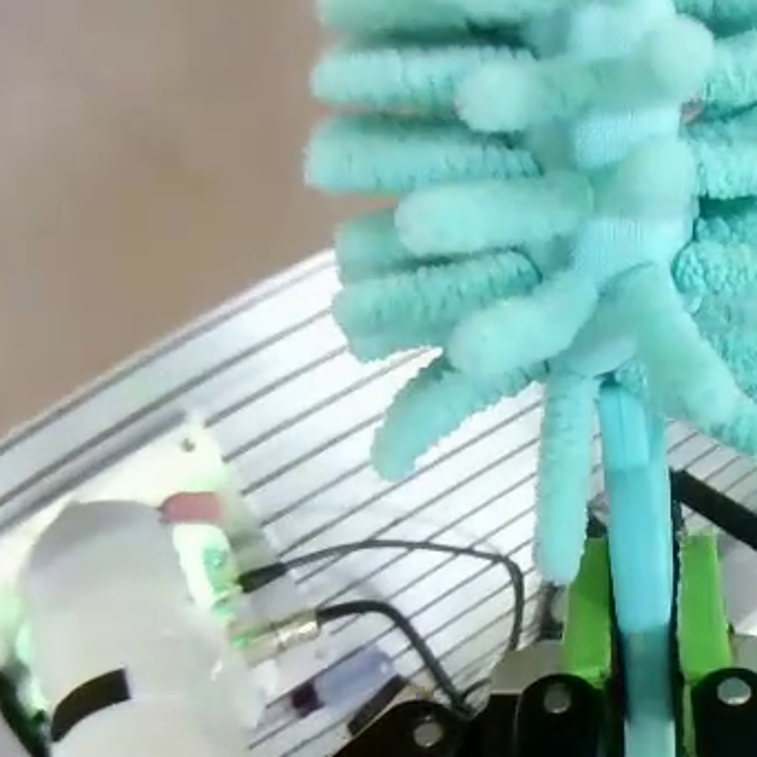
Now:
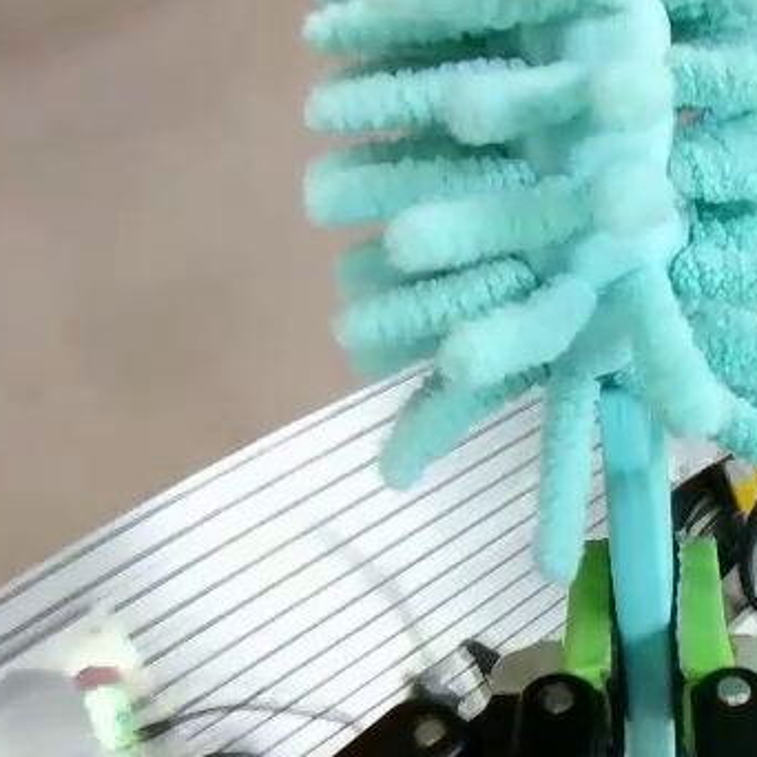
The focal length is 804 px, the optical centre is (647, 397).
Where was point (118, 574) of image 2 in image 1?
[224, 372]
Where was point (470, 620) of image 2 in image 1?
hidden
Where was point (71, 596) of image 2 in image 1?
[154, 404]
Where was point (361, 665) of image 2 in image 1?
[520, 491]
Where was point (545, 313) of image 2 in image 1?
moved
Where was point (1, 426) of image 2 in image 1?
[73, 157]
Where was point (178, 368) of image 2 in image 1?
hidden
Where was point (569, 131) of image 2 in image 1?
moved
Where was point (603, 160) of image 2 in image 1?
moved
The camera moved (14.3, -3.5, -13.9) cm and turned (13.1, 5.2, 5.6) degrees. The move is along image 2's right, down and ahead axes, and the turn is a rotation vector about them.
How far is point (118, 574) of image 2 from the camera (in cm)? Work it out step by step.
Match in image 1: (224, 372)
Lens distortion: too large to triangulate
Estimated depth ≈ 58.3 cm
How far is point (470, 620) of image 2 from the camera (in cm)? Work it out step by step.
Match in image 1: hidden, so can't triangulate
Estimated depth ≈ 84.8 cm
